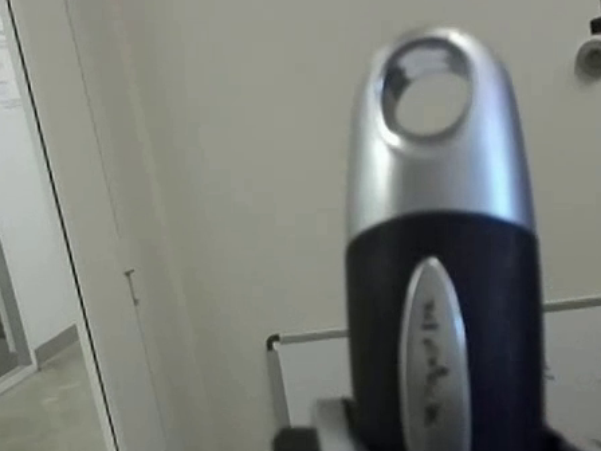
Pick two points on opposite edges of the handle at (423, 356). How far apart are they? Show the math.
Physical span ~ 2.8 cm
Opposite edges: (351, 360), (541, 352)
Span in pixels = sqrt((541 - 351)**2 + (360 - 352)**2) = 190 px
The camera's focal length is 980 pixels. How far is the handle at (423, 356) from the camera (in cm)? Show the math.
Distance = focal length * physical span / span in pixels = 980 * 2.8 / 190 = 14.4 cm
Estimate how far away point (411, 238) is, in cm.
14.4
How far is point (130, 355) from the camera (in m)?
1.966
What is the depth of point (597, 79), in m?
1.671
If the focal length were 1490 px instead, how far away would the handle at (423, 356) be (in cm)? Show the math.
Distance = focal length * physical span / span in pixels = 1490 * 2.8 / 190 = 22.0 cm
